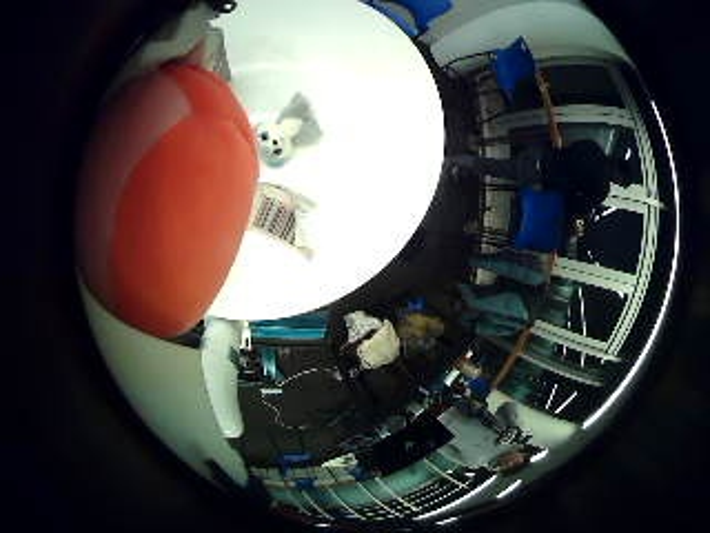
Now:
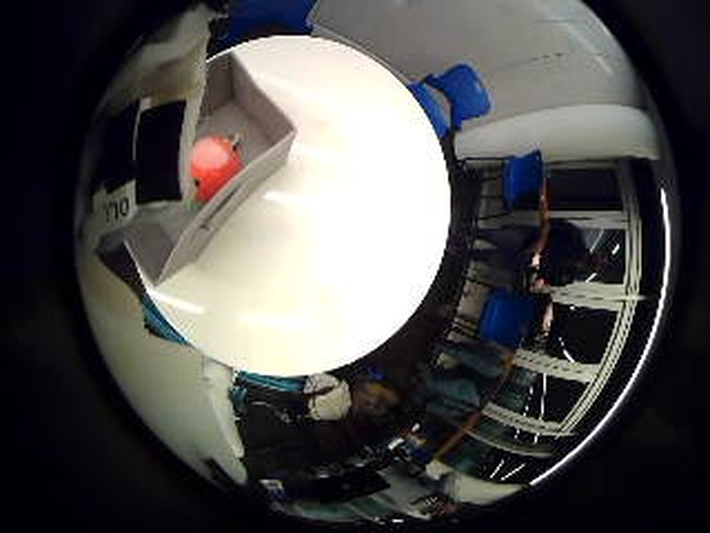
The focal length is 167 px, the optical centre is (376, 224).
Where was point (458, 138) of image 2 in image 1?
[435, 45]
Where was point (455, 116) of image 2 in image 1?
[420, 17]
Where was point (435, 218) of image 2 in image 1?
[422, 93]
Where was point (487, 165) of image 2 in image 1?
[474, 67]
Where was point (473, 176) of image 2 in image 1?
[464, 83]
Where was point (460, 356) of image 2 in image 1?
[498, 269]
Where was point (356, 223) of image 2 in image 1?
[320, 104]
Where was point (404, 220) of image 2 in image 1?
[382, 95]
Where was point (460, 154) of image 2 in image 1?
[441, 58]
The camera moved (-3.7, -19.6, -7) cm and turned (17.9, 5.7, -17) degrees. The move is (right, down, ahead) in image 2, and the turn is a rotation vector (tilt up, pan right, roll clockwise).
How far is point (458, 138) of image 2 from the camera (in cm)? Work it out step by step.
In image 1: (435, 45)
Lens distortion: too large to triangulate
Estimated depth ≈ 198.0 cm
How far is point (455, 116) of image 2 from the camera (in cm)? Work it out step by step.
In image 1: (420, 17)
Lens distortion: too large to triangulate
Estimated depth ≈ 111.9 cm
